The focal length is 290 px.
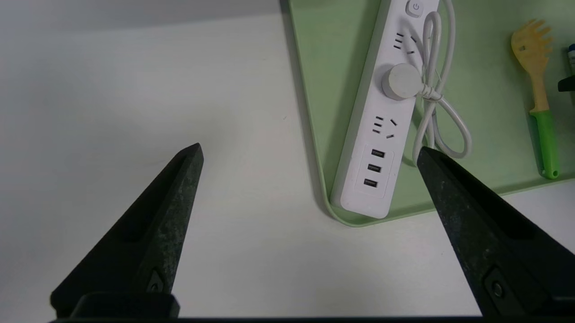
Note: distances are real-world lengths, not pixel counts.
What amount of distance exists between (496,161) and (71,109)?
43.4cm

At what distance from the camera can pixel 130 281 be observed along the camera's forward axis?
0.063 meters

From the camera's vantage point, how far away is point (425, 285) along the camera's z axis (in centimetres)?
29.9

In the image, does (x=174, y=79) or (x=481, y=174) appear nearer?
(x=174, y=79)

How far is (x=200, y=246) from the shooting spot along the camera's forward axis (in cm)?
27.0

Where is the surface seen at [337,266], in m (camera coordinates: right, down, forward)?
(0.050, 0.103, 0.287)

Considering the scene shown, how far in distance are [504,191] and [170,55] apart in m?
0.378

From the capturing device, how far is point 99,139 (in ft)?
0.862

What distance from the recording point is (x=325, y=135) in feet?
0.955

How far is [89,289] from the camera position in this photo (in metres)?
0.061

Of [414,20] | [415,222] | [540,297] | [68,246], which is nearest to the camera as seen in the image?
[540,297]

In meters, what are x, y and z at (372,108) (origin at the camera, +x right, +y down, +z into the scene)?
(0.079, -0.050, 0.267)

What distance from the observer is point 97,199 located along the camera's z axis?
0.259 m

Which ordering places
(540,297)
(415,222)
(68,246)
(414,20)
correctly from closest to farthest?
(540,297), (68,246), (414,20), (415,222)

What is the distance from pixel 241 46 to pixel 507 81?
0.979 ft

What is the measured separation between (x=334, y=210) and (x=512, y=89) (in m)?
0.250

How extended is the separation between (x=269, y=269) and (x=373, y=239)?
0.357 ft

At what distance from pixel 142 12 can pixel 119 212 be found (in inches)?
7.51

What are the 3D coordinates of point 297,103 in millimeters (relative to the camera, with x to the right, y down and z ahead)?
(10, -60, 291)

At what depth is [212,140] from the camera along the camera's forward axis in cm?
27.7

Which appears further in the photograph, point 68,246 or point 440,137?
point 440,137

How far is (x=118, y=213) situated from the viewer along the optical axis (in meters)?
0.262

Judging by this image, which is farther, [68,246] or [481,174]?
[481,174]
